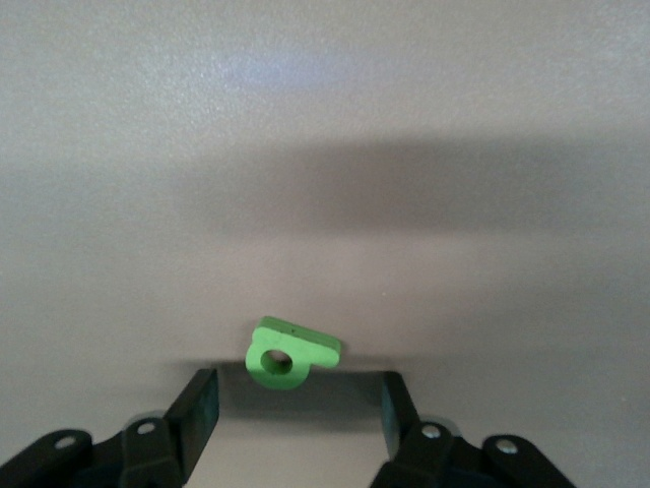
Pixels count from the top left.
The point at (626, 434) or the point at (521, 97): which one is farther away from the camera? Reply in plain English.
From the camera's viewpoint, the farther of the point at (626, 434) and the point at (521, 97) is the point at (626, 434).
In this picture, how far from the camera is the point at (314, 409)? Reply in plain English.
From where the picture was taken, the point at (314, 409) is about 158 mm away.
please estimate depth for the point at (625, 367)
Reply in plain English.
From the lens, the point at (625, 367) is about 144 mm away.
Guess how far the point at (273, 427) is from the lens. Reply in plain English.
As far as I can tell, the point at (273, 427) is 161 mm from the camera.
how about the point at (438, 215), is it farther than 70 mm from the camera
Yes
